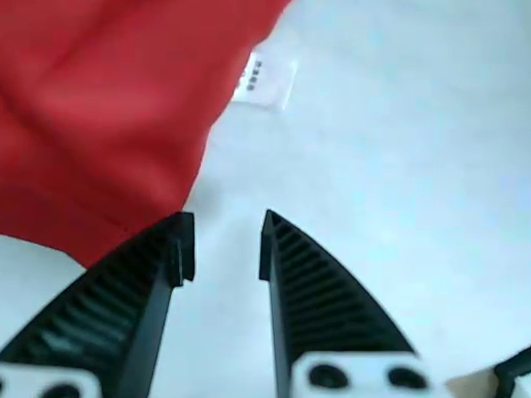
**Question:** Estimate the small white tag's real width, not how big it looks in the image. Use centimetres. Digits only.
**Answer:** 1.4

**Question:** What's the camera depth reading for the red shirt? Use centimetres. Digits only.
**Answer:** 11.8

